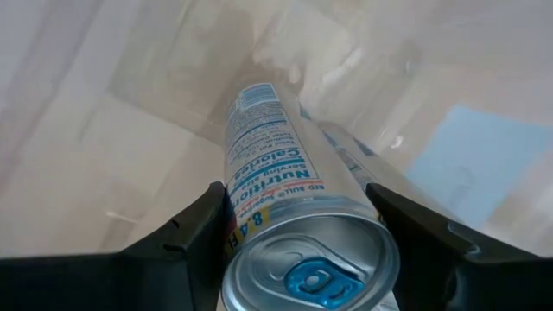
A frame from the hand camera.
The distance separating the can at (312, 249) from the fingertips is 3.1 centimetres.
